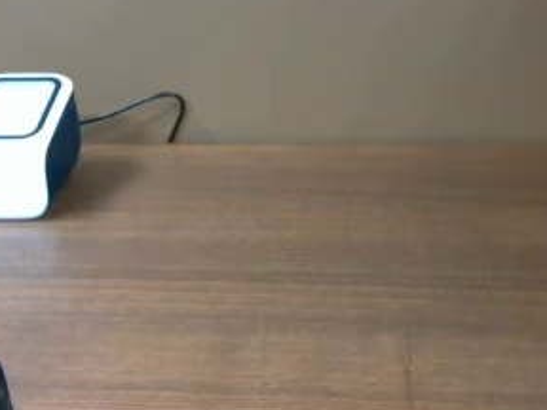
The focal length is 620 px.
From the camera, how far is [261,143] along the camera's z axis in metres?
0.651

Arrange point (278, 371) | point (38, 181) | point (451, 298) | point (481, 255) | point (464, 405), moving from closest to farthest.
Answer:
1. point (464, 405)
2. point (278, 371)
3. point (451, 298)
4. point (481, 255)
5. point (38, 181)

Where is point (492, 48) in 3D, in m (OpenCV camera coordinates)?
(0.217, -0.154, 0.588)

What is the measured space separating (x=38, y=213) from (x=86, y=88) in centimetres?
17.5

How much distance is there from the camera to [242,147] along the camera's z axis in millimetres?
634

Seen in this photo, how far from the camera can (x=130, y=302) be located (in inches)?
16.51

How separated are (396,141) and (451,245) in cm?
20.2

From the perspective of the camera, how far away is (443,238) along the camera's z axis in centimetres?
47.6

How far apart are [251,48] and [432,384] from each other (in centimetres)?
37.8

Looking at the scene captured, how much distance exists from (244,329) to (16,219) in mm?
241

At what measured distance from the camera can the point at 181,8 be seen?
58.8 cm

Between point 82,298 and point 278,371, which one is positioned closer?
point 278,371

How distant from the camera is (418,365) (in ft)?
1.181

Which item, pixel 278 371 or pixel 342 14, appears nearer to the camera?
pixel 278 371

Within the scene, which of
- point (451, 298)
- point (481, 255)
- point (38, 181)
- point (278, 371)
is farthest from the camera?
point (38, 181)

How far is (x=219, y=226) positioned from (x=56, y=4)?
0.933ft

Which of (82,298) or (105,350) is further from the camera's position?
(82,298)

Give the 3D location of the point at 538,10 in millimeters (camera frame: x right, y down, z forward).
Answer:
(255, -187, 567)

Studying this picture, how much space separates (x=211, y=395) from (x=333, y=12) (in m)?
0.383

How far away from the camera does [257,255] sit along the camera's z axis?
46.4 centimetres

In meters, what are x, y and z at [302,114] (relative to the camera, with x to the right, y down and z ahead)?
(0.031, -0.094, 0.633)

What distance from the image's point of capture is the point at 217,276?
44.1cm

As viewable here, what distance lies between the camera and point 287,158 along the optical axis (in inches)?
24.00
